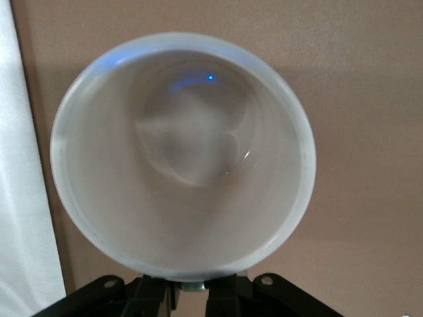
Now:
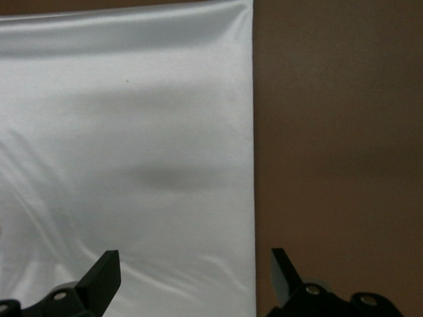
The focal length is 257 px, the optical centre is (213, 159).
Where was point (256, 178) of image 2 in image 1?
[38, 130]
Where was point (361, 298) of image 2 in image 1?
on the gripper
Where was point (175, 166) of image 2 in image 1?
out of view
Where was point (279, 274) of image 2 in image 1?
on the gripper
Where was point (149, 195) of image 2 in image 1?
out of view
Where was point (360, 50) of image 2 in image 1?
out of view
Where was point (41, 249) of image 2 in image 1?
out of view
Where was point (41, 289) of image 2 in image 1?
out of view
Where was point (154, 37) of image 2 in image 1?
out of view
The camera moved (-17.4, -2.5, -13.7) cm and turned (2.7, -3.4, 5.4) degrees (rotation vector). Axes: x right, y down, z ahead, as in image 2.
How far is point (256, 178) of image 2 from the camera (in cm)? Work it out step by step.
Same point in image 1: (38, 130)
Lens distortion: small
Without the rotation = (38, 130) rotated by (-2.7, 3.4, -5.4) degrees = (59, 158)
Shift in x = 59 - 256 = -197 px
Pixels from centre = 59 - 213 = -154 px
Depth = (focal length × move right - pixels from centre × move ahead) / shift = (257 × (-17.4) - (-154) × (-13.7)) / (-197) = (-4471.8 - 2109.8) / (-197) = -6581.6 / (-197) = 33.4 cm
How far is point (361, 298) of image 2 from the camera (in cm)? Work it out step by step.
Same point in image 1: it moves with the camera, so can't triangulate
Depth ≈ 9.7 cm
